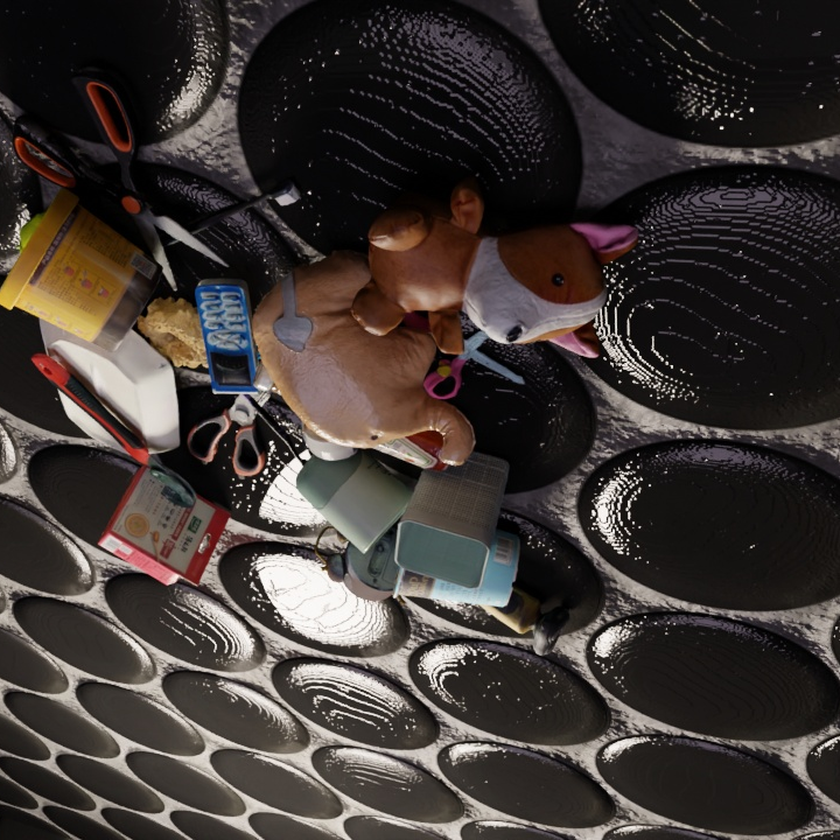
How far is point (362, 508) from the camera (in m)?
1.087
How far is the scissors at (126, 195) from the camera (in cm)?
95.0
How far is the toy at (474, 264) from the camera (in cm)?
82.6
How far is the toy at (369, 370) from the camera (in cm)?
94.9
